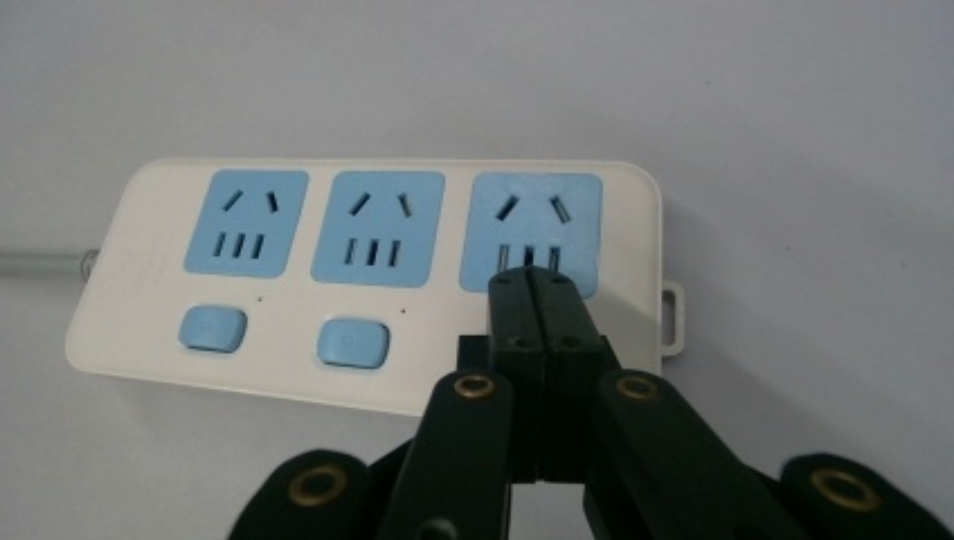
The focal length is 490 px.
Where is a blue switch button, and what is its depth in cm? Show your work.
Position in the image: (352, 340)
Edge pixels: (318, 344), (388, 344)
Span in pixels = 388 - 318 = 70 px
Real span ≈ 1.9 cm
Distance = focal length · real span / span in pixels = 490 · 1.9 / 70 = 13.3 cm
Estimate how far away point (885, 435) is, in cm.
12.2
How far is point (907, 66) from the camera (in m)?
0.15
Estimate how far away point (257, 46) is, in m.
0.21
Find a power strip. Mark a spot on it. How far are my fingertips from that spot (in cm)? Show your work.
Where the fingertips would meet: pixel (514, 298), depth ≈ 11.2 cm
Power strip: pixel (293, 275), depth ≈ 13.4 cm
Ahead = object depth - fingertip depth = 13.4 - 11.2 = 2.2 cm
Right of the fingertips ≈ -5.9 cm
Down from the fingertips ≈ -0.5 cm
Distance = √(ahead² + right² + down²) = √(2.2² + (-5.9)² + (-0.5)²) = 6.3 cm
